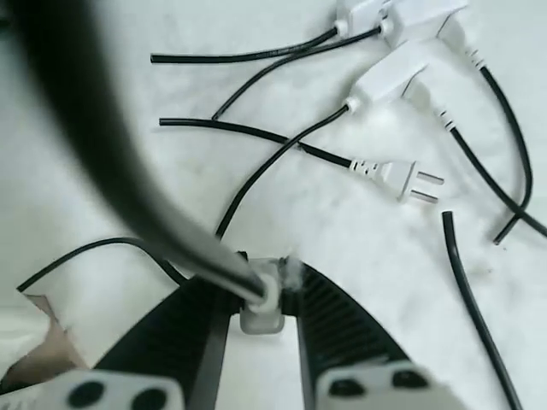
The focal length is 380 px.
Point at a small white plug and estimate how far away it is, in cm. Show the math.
Location: (397, 177)
Edge pixels: (395, 196), (398, 160)
Apparent size = √((398 − 395)² + (196 − 160)²) = 36 px
Actual size ≈ 2.2 cm
Depth = focal length × actual size / apparent size = 380 × 2.2 / 36 = 23.2 cm
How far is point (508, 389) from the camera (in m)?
0.185
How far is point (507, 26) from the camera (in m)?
0.260
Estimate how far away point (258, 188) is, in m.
0.233
